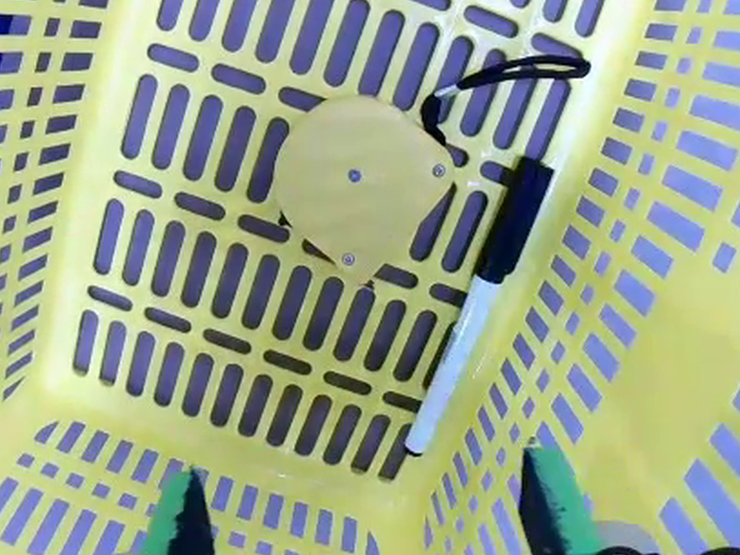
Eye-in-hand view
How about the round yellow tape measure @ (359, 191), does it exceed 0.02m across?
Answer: yes
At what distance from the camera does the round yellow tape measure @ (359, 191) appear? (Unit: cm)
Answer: roughly 23.3cm
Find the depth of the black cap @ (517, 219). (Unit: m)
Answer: roughly 0.244m
